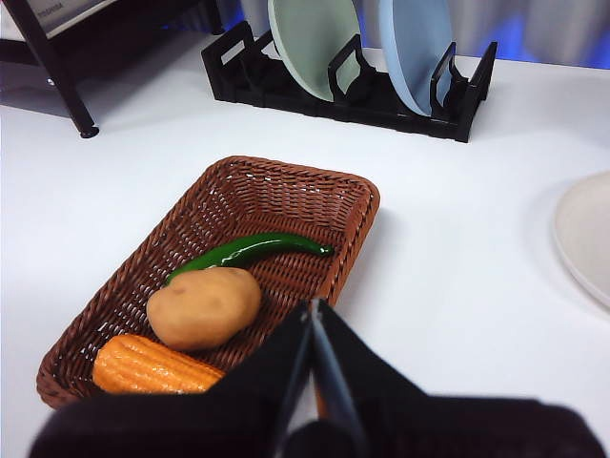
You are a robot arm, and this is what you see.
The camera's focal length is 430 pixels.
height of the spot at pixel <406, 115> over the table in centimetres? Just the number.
2.3

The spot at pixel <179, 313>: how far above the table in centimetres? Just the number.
7.3

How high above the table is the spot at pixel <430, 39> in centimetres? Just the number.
9.1

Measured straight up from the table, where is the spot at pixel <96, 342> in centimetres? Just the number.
4.9

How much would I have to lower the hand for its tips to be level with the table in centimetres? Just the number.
24.4

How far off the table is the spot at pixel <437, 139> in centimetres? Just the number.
0.0

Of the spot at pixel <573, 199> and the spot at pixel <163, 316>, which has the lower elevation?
spot at pixel <573, 199>

